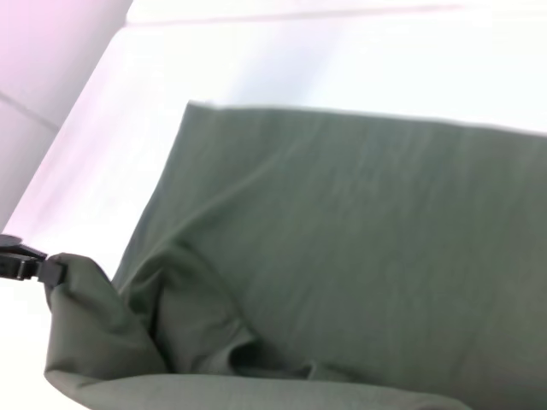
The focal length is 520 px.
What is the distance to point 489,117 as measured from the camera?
386 millimetres

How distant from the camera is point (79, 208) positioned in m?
0.709

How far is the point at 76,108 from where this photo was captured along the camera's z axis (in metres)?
0.847

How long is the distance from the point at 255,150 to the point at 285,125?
4.0 centimetres

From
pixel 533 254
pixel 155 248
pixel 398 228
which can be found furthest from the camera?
pixel 155 248

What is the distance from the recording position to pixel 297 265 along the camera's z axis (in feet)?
1.426

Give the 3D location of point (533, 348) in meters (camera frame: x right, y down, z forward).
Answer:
(0.147, 0.082, 0.301)

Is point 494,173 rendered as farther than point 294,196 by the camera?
No

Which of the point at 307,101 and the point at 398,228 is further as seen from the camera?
the point at 307,101

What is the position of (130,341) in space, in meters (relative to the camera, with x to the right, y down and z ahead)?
(-0.122, 0.110, 0.429)

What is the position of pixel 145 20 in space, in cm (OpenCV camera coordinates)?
(-20.9, -29.3, 82.0)

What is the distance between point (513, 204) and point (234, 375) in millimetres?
240

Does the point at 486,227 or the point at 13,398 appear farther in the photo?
the point at 13,398

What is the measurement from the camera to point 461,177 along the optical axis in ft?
1.241

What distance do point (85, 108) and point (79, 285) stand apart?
467 millimetres

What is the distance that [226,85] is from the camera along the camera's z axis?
2.012 feet

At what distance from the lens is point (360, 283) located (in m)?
0.394

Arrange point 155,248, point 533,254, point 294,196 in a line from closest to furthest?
point 533,254, point 294,196, point 155,248

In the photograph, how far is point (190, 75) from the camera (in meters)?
0.675

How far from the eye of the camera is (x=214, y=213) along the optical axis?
0.518m

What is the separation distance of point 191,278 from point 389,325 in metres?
0.205

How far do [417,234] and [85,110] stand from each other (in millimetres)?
621

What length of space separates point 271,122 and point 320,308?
0.212m
